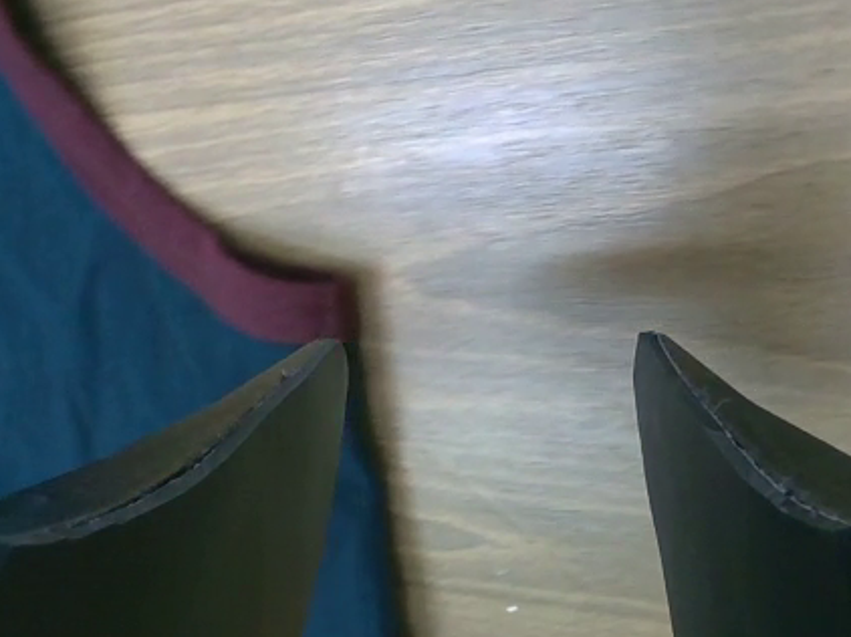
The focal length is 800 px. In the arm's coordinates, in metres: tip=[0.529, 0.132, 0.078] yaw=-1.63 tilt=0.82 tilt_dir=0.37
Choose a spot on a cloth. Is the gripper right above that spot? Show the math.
Cloth: at (57, 311)
Spot straight below the gripper: (559, 313)
Error right in the picture ≈ -0.163 m
Error up in the picture ≈ -0.012 m
Picture right, in the arm's axes = (cos(yaw), sin(yaw)) = (cos(-1.63), sin(-1.63)) = (-0.059, -0.998)
Picture up, in the arm's axes = (-sin(yaw), cos(yaw)) = (0.998, -0.059)
Move = error right × picture right + error up × picture up = -0.163 × (-0.059, -0.998) + (-0.012) × (0.998, -0.059) = (-0.002, 0.163) m
Target = tip + move = (0.529, 0.132) + (-0.002, 0.163) = (0.527, 0.295) m
Length of the move = √((-0.002)² + 0.163²) = 0.163 m
Lined up (within 0.02 m)? 0.163 ≥ 0.02, so no
